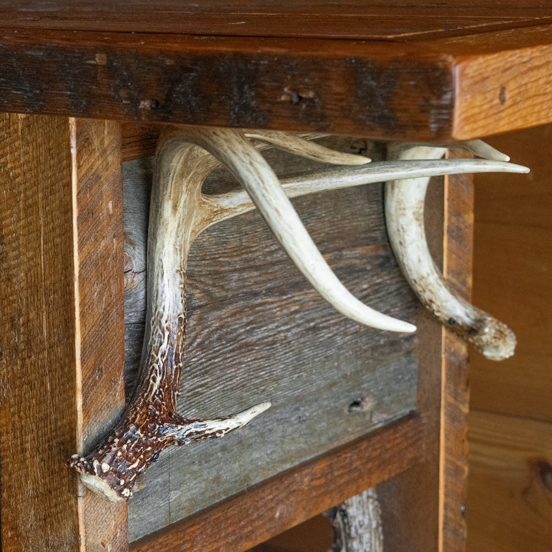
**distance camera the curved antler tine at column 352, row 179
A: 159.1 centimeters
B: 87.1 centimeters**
B

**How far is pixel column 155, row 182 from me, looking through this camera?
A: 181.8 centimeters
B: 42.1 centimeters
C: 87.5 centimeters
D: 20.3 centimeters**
C

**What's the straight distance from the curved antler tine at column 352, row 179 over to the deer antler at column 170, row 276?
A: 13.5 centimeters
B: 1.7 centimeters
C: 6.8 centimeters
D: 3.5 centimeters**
A

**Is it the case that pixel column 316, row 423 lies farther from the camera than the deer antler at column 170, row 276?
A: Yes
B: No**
A

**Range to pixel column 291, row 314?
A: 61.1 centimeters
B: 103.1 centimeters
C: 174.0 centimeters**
B

